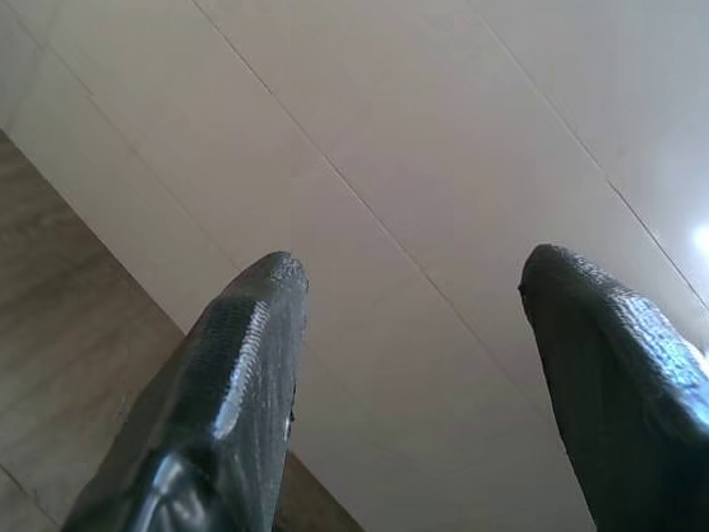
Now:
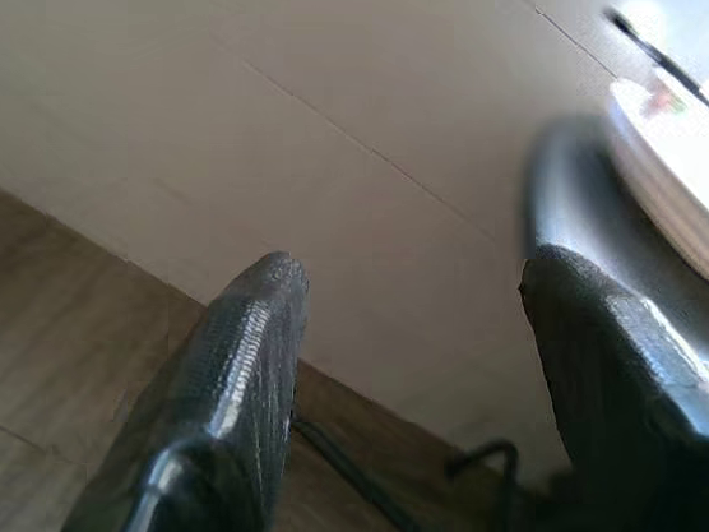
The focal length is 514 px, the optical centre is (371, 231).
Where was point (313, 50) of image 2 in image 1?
[409, 182]
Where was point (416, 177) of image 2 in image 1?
[472, 322]
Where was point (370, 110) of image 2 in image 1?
[446, 249]
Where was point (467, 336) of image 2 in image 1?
[478, 490]
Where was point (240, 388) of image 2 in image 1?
on the gripper
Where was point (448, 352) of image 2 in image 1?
[453, 501]
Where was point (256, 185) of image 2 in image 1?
[313, 282]
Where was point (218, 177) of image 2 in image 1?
hidden
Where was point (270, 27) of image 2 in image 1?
[376, 152]
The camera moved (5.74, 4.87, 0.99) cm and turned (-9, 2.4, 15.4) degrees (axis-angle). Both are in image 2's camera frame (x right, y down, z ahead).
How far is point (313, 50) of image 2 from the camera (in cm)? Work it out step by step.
Match in image 1: (409, 182)
Lens distortion: small
With the camera's turn undone = (409, 182) rotated by (9, -2.4, -15.4) degrees = (363, 94)
Shift in x = 363 - 313 = 50 px
Pixels from centre = 363 - 371 = -8 px
Depth = (focal length * move right - pixels from centre * move ahead) / shift = (514 * 5.74 - (-8) * 0.99) / 50 = (2950.36 - (-7.92)) / 50 = 2958.28 / 50 = 59.2 cm
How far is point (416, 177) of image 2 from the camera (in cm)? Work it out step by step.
Match in image 1: (472, 322)
Lens distortion: small
With the camera's turn undone = (472, 322) rotated by (9, -2.4, -15.4) degrees = (458, 214)
Shift in x = 458 - 416 = 42 px
Pixels from centre = 458 - 371 = 87 px
Depth = (focal length * move right - pixels from centre * move ahead) / shift = (514 * 5.74 - 87 * 0.99) / 42 = (2950.36 - 86.13) / 42 = 2864.23 / 42 = 68.2 cm
